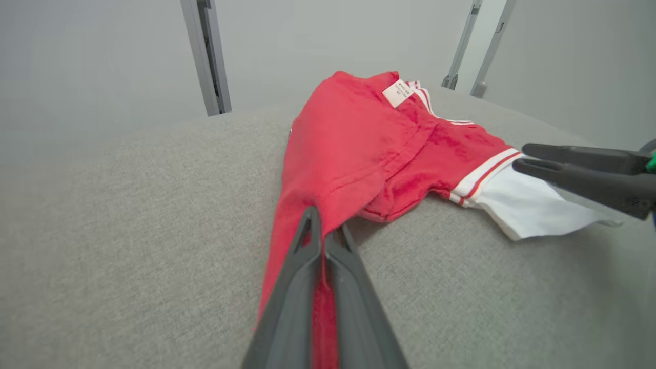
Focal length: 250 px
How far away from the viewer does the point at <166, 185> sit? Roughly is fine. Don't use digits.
Eight inches.
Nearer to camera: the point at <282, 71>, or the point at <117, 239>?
The point at <117, 239>.
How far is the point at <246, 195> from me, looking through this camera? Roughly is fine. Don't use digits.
Eight inches.
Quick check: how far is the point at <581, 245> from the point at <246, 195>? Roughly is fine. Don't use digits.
Twelve inches.
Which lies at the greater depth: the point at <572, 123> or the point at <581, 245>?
The point at <572, 123>.
